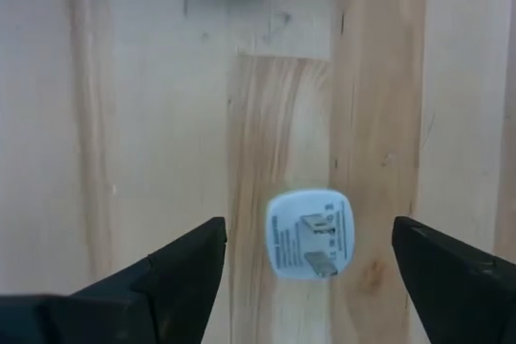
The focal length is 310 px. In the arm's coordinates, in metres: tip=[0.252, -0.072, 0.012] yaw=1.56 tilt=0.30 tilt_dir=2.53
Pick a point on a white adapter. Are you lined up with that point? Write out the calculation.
White adapter: at (310, 234)
Going straight down, the gripper lands at: (312, 228)
Error right in the picture: about -0.002 m
Error up in the picture: about 0.000 m
Picture right, in the arm's axes = (cos(yaw), sin(yaw)) = (cos(1.56), sin(1.56)) = (0.011, 1.000)
Picture up, in the arm's axes = (-sin(yaw), cos(yaw)) = (-1.000, 0.011)
Move = error right * picture right + error up * picture up = -0.002 * (0.011, 1.000) + 0.000 * (-1.000, 0.011) = (0.000, -0.002) m
New position = tip + move = (0.252, -0.072) + (0.000, -0.002) = (0.252, -0.074) m
Distance to move = sqrt(0.000^2 + (-0.002)^2) = 0.002 m
Lined up (within 0.02 m)? 0.002 < 0.02, so yes
